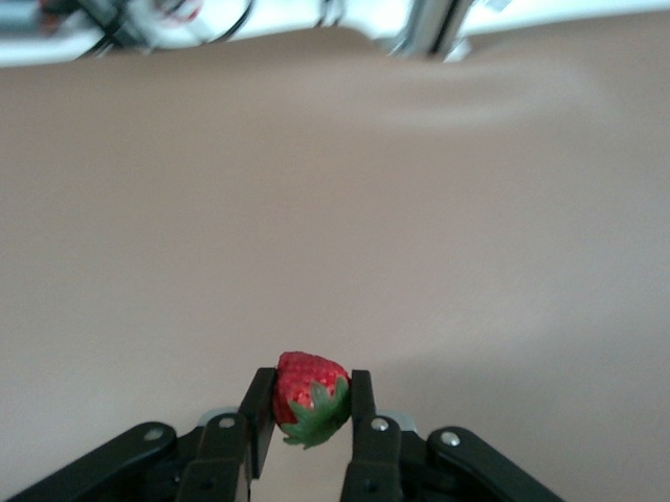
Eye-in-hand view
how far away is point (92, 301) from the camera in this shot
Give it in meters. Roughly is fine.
0.28 meters
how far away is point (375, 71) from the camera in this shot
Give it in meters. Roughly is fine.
0.38 meters
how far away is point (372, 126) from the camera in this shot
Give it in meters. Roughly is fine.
0.36 meters
